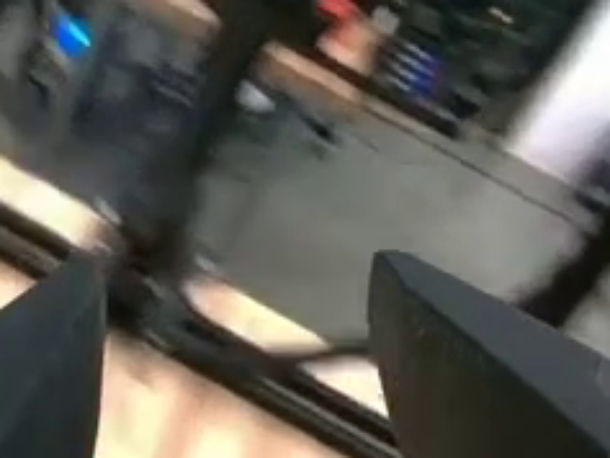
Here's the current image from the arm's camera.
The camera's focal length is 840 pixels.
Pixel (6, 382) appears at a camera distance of 68 millimetres.
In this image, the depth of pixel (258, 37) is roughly 736 millimetres.
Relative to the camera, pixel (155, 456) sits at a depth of 778 millimetres.
